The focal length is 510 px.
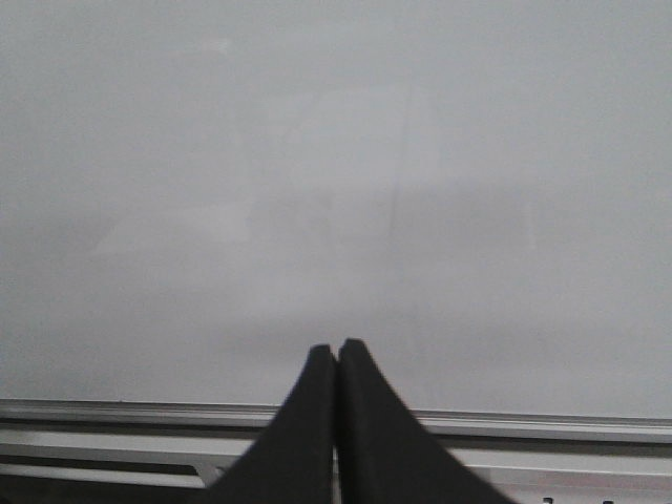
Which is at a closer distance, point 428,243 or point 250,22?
point 250,22

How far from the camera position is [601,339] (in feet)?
0.93

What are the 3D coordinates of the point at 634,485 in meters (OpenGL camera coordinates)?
(0.191, -0.159, -0.336)

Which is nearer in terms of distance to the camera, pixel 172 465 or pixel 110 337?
pixel 110 337

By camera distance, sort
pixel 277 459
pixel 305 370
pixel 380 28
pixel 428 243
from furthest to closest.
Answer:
pixel 428 243 > pixel 380 28 > pixel 305 370 > pixel 277 459

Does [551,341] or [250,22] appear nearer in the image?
[250,22]

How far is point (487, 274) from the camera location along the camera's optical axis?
26.8 cm

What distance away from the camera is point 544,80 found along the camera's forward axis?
0.682 ft

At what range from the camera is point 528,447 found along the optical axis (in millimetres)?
351

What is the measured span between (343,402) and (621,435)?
0.911ft

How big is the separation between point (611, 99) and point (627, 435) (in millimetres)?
200

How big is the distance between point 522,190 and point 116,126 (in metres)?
0.20

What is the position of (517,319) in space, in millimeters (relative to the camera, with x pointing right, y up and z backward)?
(97, -43, -283)

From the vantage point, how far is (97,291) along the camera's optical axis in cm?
31.9

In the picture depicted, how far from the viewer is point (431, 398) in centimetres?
33.1

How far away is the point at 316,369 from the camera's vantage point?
3.88 inches

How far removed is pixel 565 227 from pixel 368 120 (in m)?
0.11

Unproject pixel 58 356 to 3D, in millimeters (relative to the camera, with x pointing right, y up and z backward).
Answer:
(-197, -81, -363)

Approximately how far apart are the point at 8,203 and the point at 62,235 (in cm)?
3.2

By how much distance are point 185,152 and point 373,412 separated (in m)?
0.20

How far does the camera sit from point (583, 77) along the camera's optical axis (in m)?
0.20

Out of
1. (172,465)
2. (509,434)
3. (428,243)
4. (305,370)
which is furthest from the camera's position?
(172,465)

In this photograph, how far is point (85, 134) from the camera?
256 millimetres
